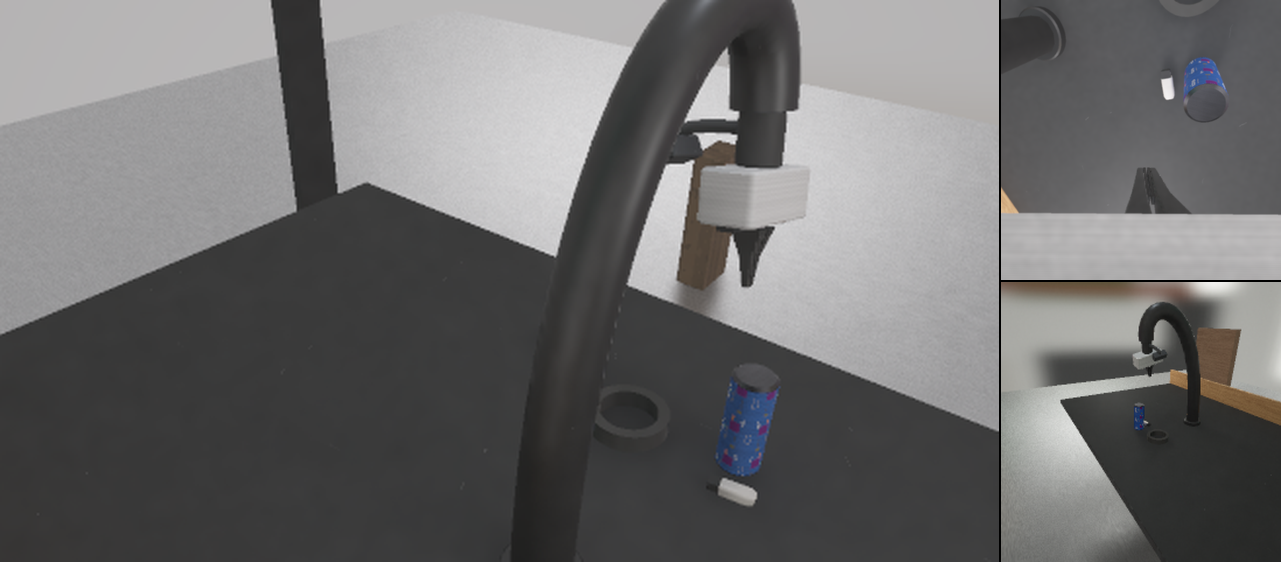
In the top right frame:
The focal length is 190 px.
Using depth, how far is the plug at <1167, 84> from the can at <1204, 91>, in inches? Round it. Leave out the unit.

5

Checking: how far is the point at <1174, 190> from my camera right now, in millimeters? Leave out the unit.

547

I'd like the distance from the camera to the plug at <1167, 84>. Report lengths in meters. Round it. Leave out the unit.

0.36

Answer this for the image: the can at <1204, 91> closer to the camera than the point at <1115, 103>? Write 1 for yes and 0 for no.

1

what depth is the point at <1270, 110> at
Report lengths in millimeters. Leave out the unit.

375

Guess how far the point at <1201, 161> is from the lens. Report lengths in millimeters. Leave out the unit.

472

